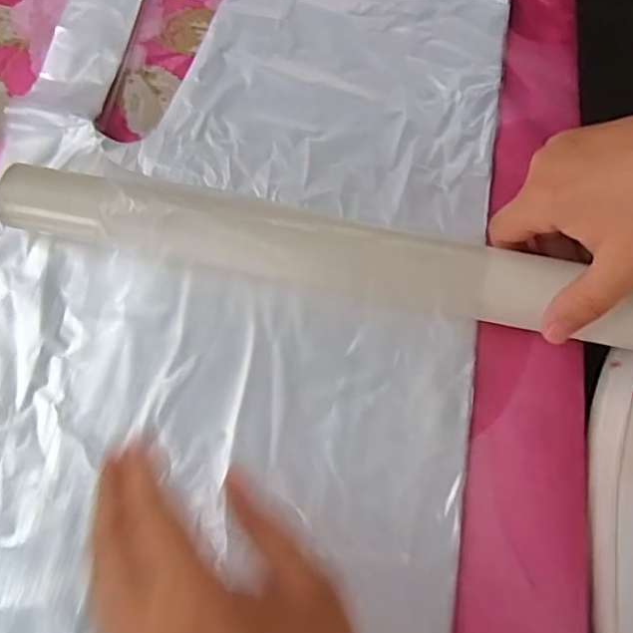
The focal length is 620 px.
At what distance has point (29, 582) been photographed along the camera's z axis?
12.72 inches

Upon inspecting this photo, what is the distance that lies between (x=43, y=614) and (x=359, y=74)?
1.164 ft

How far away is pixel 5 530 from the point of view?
1.076 ft

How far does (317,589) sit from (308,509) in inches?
3.89

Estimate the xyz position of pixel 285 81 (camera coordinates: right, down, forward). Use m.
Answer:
(-0.021, -0.156, 0.389)

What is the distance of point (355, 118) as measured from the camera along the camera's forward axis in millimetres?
386

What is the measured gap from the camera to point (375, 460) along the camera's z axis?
1.095 feet

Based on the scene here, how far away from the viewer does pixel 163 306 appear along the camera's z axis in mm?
342

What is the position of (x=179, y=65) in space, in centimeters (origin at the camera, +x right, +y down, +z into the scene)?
(-9.4, -17.2, 39.4)

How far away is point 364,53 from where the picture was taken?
0.396 meters

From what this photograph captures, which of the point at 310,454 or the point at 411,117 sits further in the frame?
the point at 411,117

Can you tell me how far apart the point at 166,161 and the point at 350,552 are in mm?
242

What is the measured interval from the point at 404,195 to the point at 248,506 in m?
0.206

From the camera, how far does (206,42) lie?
39.2cm

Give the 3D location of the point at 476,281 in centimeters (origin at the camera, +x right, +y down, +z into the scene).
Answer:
(8.1, -2.0, 32.6)

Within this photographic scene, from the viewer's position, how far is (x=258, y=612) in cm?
21.5

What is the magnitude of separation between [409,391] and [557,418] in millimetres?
84

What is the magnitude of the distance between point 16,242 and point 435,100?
0.278 meters

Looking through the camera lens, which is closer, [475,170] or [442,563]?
[442,563]

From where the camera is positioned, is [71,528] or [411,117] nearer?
[71,528]

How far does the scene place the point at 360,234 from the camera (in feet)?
1.092
